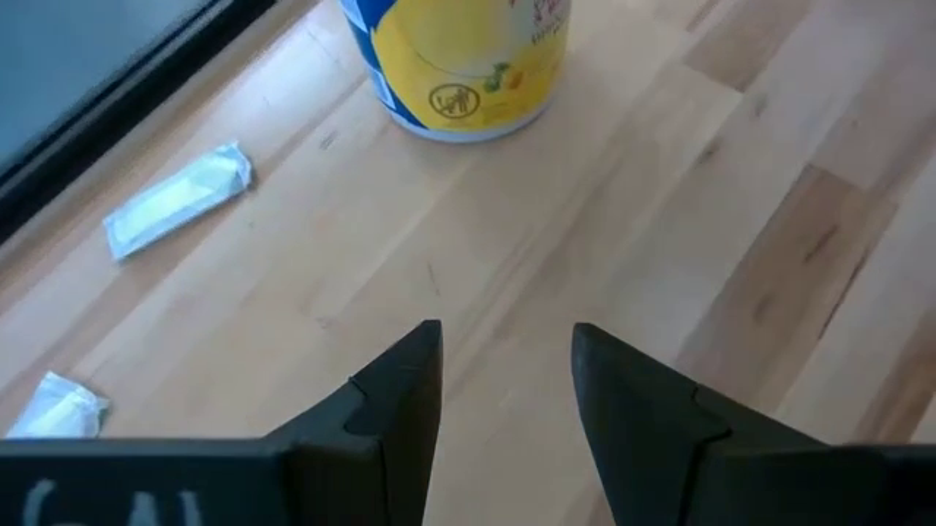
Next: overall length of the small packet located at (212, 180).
Around 8.8 centimeters.
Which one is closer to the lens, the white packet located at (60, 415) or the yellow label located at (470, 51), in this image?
The yellow label.
